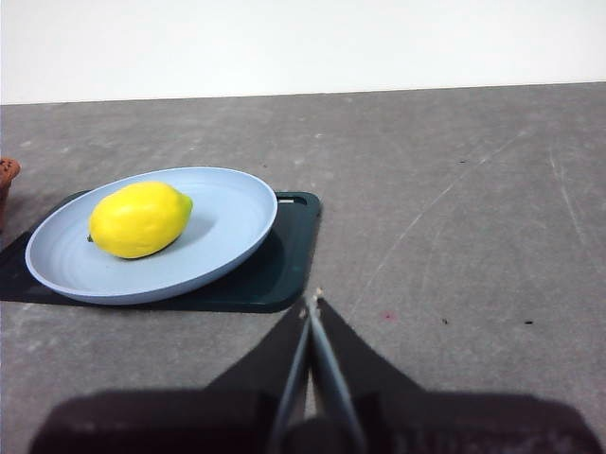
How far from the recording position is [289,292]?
30.7cm

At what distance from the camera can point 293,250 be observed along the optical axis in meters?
0.352

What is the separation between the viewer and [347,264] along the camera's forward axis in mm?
340

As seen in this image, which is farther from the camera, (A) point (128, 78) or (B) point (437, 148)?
(A) point (128, 78)

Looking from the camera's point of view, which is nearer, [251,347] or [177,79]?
[251,347]

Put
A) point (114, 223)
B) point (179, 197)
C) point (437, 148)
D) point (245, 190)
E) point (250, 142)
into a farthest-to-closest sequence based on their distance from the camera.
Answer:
point (250, 142) > point (437, 148) > point (245, 190) > point (179, 197) > point (114, 223)

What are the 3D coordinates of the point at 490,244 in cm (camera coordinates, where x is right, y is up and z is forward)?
(14.6, -1.5, 34.8)

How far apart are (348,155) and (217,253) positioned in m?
0.230

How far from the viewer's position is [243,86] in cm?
75.0

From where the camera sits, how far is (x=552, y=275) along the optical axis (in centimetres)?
31.2

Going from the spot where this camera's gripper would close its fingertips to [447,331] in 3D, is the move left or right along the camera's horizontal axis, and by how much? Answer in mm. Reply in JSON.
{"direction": "right", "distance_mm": 87}

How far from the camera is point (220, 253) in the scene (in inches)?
13.86

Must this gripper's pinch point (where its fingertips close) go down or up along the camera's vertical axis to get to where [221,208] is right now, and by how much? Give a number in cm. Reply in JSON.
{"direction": "up", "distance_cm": 4.6}

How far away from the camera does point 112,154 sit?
22.35 inches

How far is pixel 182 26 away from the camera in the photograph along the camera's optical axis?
70.6 cm

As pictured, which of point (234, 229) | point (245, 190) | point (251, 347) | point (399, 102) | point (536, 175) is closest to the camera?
point (251, 347)

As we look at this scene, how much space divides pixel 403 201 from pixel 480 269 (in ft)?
0.372

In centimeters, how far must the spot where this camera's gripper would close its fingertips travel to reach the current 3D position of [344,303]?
18.4

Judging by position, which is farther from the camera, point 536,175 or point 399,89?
point 399,89

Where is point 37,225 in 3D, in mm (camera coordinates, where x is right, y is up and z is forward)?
(-266, 0, 417)

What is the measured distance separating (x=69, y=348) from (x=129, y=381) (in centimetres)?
5.8

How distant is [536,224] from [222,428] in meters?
0.374

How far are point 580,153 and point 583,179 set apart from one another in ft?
0.208

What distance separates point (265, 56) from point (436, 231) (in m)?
0.490

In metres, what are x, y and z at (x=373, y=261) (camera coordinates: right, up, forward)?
(0.050, -0.029, 0.341)

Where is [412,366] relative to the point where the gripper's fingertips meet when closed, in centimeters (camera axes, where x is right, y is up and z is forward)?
(6.0, -5.5, 13.2)

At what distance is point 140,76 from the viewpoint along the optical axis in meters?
0.760
